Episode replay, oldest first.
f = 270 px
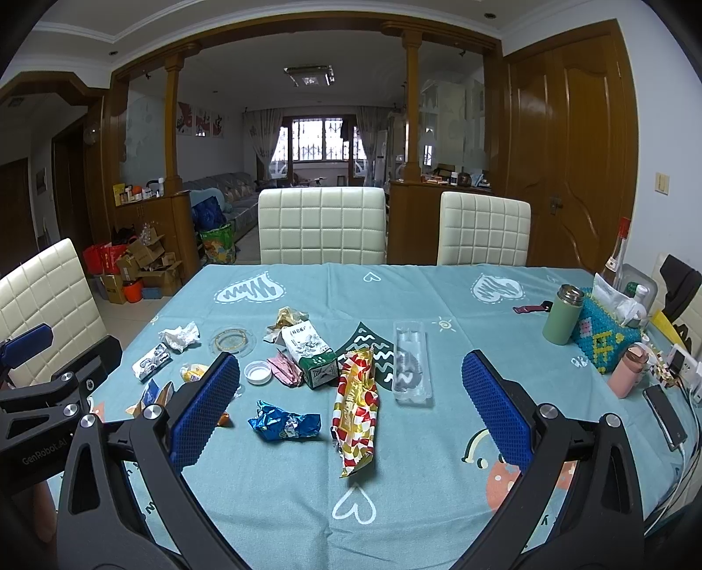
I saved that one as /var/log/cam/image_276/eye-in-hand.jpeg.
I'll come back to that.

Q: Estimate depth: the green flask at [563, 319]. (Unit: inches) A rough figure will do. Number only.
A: 16
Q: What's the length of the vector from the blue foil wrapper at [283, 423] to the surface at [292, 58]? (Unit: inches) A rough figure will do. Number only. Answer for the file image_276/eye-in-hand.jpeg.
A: 156
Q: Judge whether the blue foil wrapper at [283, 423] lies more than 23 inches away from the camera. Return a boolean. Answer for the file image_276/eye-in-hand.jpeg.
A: false
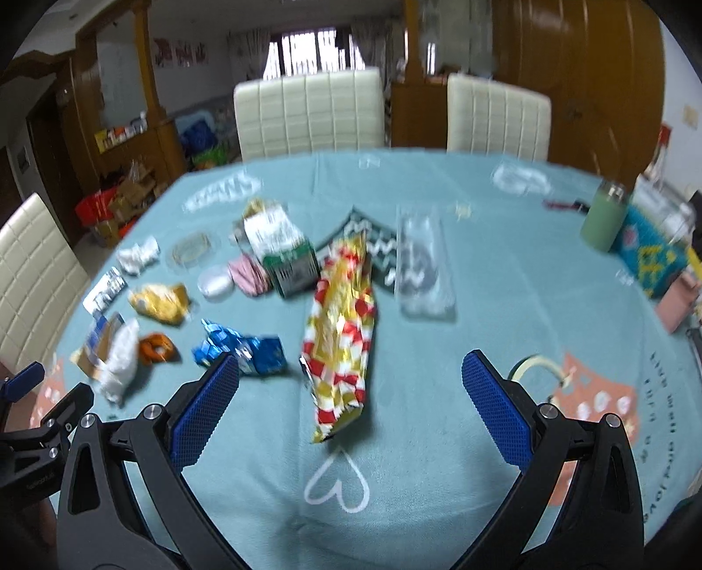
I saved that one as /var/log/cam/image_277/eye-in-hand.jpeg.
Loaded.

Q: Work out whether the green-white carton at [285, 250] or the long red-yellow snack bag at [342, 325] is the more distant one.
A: green-white carton
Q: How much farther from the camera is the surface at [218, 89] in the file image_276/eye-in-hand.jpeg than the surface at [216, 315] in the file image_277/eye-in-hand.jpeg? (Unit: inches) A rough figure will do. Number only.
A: 118
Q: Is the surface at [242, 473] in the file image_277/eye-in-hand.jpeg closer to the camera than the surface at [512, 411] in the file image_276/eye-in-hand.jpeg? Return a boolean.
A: false
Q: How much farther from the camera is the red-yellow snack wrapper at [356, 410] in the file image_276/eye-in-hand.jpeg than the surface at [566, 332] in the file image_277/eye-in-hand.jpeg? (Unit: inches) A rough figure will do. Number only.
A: 4
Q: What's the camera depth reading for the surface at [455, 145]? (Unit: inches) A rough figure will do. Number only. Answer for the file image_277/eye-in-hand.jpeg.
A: 27
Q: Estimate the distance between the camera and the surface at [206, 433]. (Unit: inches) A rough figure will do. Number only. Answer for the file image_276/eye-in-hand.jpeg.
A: 3
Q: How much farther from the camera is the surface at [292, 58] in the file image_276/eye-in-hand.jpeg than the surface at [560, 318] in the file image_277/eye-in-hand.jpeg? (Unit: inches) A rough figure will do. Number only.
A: 94
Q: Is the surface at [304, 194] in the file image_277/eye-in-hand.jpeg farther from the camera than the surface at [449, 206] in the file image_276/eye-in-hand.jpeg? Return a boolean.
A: false
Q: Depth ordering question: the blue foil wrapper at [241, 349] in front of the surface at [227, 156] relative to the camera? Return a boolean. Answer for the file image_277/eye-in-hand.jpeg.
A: true
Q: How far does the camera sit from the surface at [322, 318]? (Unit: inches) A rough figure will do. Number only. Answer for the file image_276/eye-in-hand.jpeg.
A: 20
